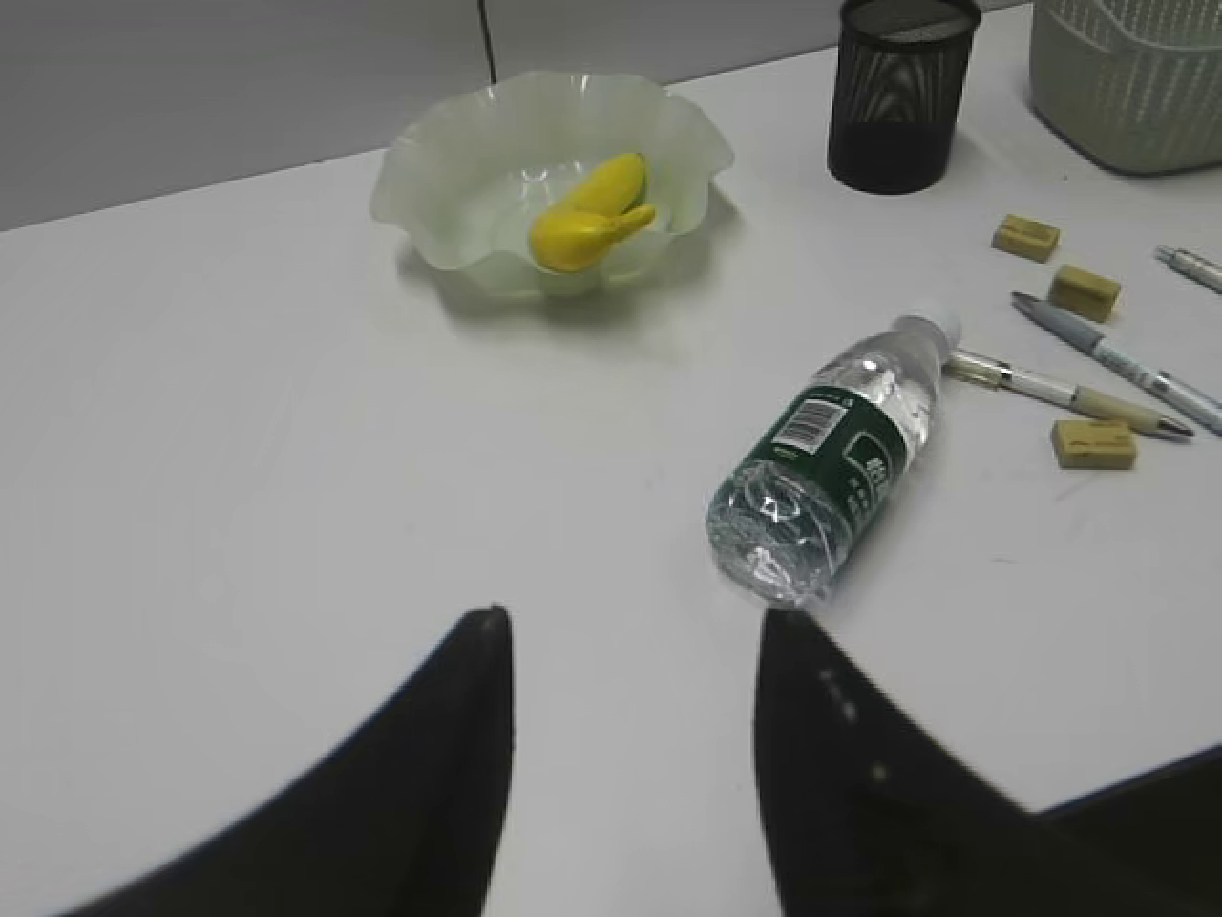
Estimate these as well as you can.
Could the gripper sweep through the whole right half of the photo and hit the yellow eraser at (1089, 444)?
yes
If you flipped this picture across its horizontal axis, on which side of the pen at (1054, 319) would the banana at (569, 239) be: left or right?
left
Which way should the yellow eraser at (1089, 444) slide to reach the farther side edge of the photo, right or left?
left
